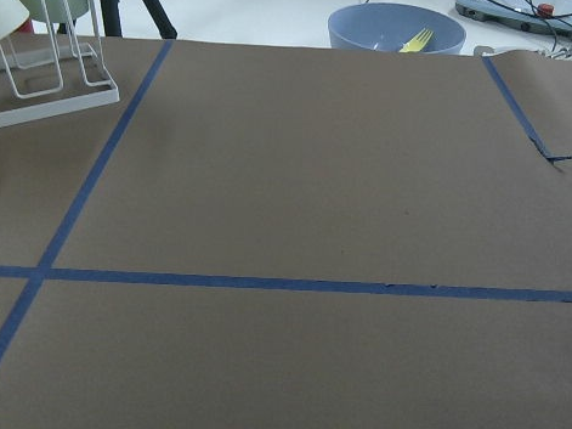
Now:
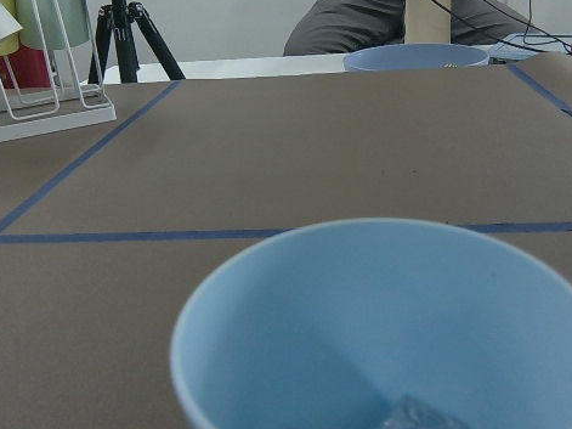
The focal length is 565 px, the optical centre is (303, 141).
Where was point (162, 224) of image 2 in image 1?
[197, 264]
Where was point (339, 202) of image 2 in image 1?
[346, 248]
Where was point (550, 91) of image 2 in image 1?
[521, 107]
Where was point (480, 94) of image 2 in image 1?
[460, 102]
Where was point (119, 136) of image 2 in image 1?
[129, 129]
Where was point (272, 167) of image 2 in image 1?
[283, 193]
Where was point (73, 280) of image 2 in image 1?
[136, 331]
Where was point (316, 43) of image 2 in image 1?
out of view
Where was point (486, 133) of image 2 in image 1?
[465, 163]
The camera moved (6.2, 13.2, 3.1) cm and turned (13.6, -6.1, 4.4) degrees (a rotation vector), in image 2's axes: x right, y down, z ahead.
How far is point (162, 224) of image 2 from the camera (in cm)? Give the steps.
Match in image 1: (197, 264)
Lens distortion: small
Corrected for the turn = (197, 264) rotated by (-13.6, 6.1, -4.4) degrees = (268, 418)
Parallax in y = 418 - 224 = 194 px
Pixels from centre = 418 - 141 = 277 px
Depth = (focal length · move down - pixels from centre · move ahead) / parallax = (565 · 13.2 - 277 · 3.1) / 194 = (7458 - 858.7) / 194 = 6599.3 / 194 = 34.0 cm
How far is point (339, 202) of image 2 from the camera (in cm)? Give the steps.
Match in image 1: (346, 248)
Lens distortion: small
Corrected for the turn = (346, 248) rotated by (-13.6, 6.1, -4.4) degrees = (428, 393)
Parallax in y = 393 - 202 = 191 px
Pixels from centre = 393 - 141 = 252 px
Depth = (focal length · move down - pixels from centre · move ahead) / parallax = (565 · 13.2 - 252 · 3.1) / 191 = (7458 - 781.2) / 191 = 6676.8 / 191 = 35.0 cm
